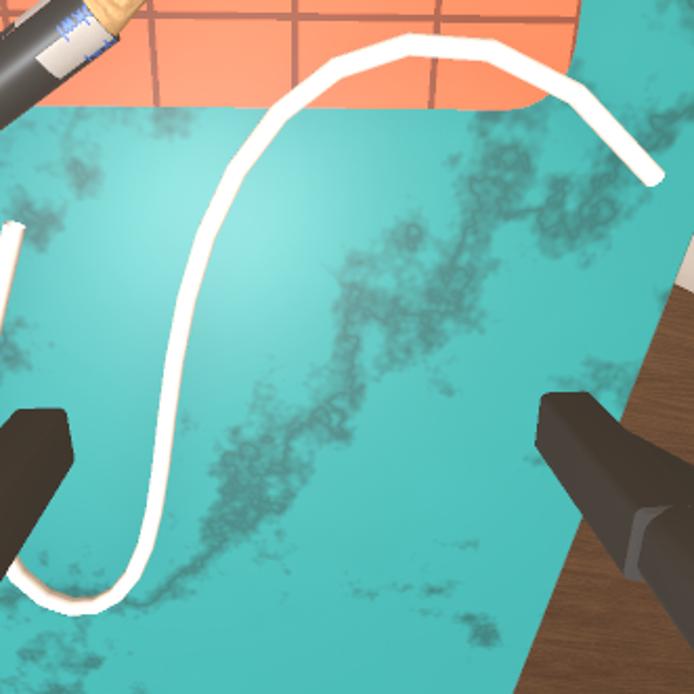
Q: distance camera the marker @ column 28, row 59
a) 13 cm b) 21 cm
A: a
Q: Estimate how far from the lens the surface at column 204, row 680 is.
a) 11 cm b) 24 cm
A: b
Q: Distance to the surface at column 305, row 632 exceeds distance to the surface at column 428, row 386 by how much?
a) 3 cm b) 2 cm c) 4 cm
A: c
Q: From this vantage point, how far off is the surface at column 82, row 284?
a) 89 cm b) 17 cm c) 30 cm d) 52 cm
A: b
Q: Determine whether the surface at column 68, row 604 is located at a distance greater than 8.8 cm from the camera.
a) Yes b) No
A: a
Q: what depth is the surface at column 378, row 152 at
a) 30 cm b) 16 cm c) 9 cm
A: b
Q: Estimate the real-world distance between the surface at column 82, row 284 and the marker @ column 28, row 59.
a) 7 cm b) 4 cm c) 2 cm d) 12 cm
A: a
